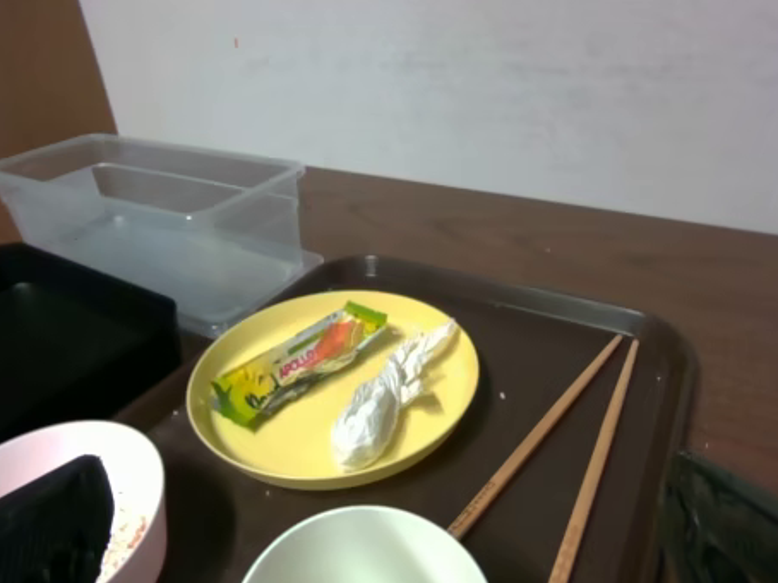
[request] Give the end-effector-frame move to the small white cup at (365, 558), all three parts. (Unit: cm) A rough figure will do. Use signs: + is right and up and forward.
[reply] (0, -11, 8)
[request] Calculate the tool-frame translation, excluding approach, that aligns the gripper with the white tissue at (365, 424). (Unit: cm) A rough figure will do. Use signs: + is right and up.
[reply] (-1, -11)
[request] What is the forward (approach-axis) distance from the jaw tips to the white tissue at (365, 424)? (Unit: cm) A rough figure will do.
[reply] 17
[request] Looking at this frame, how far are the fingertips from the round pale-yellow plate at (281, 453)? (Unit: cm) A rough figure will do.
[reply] 24
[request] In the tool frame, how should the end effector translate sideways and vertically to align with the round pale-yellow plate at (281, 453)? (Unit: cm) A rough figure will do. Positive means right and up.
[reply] (-5, -14)
